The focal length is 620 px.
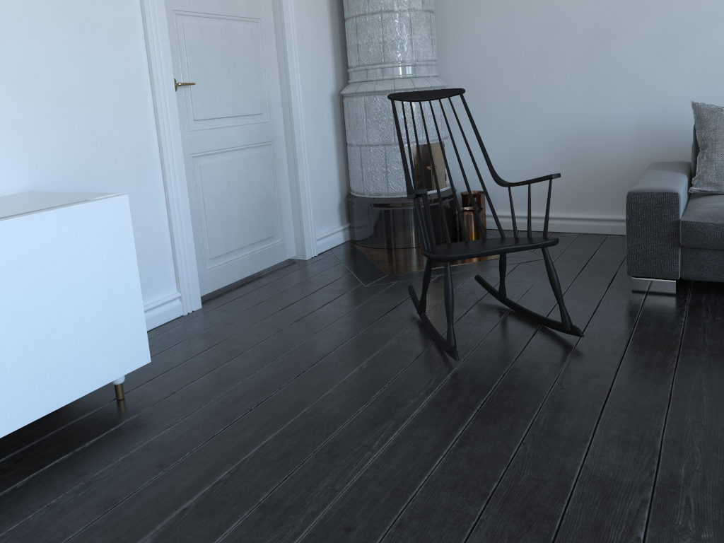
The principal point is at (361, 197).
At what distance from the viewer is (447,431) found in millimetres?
1850

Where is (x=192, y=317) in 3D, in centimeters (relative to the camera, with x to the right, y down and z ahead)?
(-82, 59, 303)

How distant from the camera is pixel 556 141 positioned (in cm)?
410

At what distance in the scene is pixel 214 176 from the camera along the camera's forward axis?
335 centimetres

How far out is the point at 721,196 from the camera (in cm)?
302

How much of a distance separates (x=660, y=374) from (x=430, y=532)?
1.09m

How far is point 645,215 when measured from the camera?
282 cm

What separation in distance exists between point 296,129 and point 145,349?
1.93m

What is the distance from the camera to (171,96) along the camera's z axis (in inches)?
117

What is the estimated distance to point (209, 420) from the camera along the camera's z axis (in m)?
2.02

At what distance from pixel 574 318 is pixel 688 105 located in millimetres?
1794

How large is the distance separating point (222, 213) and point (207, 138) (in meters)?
0.42

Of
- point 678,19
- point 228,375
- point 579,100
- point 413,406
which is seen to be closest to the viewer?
point 413,406

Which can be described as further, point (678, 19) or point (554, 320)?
point (678, 19)

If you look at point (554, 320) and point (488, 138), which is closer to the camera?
point (554, 320)

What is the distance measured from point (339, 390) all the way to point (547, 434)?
0.72 metres

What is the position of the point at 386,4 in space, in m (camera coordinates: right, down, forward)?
(0.15, -1.20, 3.88)

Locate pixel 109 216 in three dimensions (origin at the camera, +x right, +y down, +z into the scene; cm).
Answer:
(-84, 6, 207)

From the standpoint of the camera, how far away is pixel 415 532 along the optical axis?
1436 millimetres

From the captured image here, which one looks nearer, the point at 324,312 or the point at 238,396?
the point at 238,396

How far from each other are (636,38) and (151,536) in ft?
11.8

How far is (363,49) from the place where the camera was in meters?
3.99

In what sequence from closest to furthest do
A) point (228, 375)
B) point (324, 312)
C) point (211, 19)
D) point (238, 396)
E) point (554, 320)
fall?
point (238, 396), point (228, 375), point (554, 320), point (324, 312), point (211, 19)
